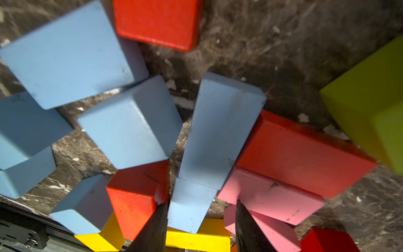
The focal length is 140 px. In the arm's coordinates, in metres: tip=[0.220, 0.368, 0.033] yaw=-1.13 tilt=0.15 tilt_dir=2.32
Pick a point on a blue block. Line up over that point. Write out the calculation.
Blue block: at (191, 207)
Spot straight below the gripper: (201, 201)
Error right in the picture: about -0.007 m
Error up in the picture: about -0.009 m
Picture right, in the arm's axes = (cos(yaw), sin(yaw)) = (cos(-1.13), sin(-1.13)) = (0.427, -0.904)
Picture up, in the arm's axes = (-sin(yaw), cos(yaw)) = (0.904, 0.427)
Move = error right * picture right + error up * picture up = -0.007 * (0.427, -0.904) + (-0.009) * (0.904, 0.427) = (-0.011, 0.002) m
Target = tip + move = (0.220, 0.368) + (-0.011, 0.002) = (0.209, 0.370) m
Distance to move = sqrt((-0.011)^2 + 0.002^2) = 0.011 m
Lined up to begin with (within 0.02 m)? 0.011 < 0.02, so yes
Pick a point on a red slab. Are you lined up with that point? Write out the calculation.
Red slab: at (300, 152)
Spot straight below the gripper: (201, 201)
Error right in the picture: about 0.048 m
Error up in the picture: about 0.048 m
Picture right, in the arm's axes = (cos(yaw), sin(yaw)) = (cos(-1.13), sin(-1.13)) = (0.427, -0.904)
Picture up, in the arm's axes = (-sin(yaw), cos(yaw)) = (0.904, 0.427)
Move = error right * picture right + error up * picture up = 0.048 * (0.427, -0.904) + 0.048 * (0.904, 0.427) = (0.064, -0.023) m
Target = tip + move = (0.220, 0.368) + (0.064, -0.023) = (0.284, 0.345) m
Distance to move = sqrt(0.064^2 + (-0.023)^2) = 0.068 m
Lined up (within 0.02 m)? 0.068 >= 0.02, so no
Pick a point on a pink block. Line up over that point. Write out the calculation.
Pink block: at (270, 196)
Spot straight below the gripper: (201, 201)
Error right in the picture: about 0.042 m
Error up in the picture: about 0.014 m
Picture right, in the arm's axes = (cos(yaw), sin(yaw)) = (cos(-1.13), sin(-1.13)) = (0.427, -0.904)
Picture up, in the arm's axes = (-sin(yaw), cos(yaw)) = (0.904, 0.427)
Move = error right * picture right + error up * picture up = 0.042 * (0.427, -0.904) + 0.014 * (0.904, 0.427) = (0.031, -0.032) m
Target = tip + move = (0.220, 0.368) + (0.031, -0.032) = (0.251, 0.336) m
Distance to move = sqrt(0.031^2 + (-0.032)^2) = 0.045 m
Lined up to begin with (within 0.02 m)? 0.045 >= 0.02, so no
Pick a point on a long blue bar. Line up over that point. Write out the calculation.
Long blue bar: at (217, 131)
Spot straight below the gripper: (201, 201)
Error right in the picture: about 0.008 m
Error up in the picture: about 0.056 m
Picture right, in the arm's axes = (cos(yaw), sin(yaw)) = (cos(-1.13), sin(-1.13)) = (0.427, -0.904)
Picture up, in the arm's axes = (-sin(yaw), cos(yaw)) = (0.904, 0.427)
Move = error right * picture right + error up * picture up = 0.008 * (0.427, -0.904) + 0.056 * (0.904, 0.427) = (0.054, 0.017) m
Target = tip + move = (0.220, 0.368) + (0.054, 0.017) = (0.274, 0.385) m
Distance to move = sqrt(0.054^2 + 0.017^2) = 0.057 m
Lined up to begin with (within 0.02 m)? 0.057 >= 0.02, so no
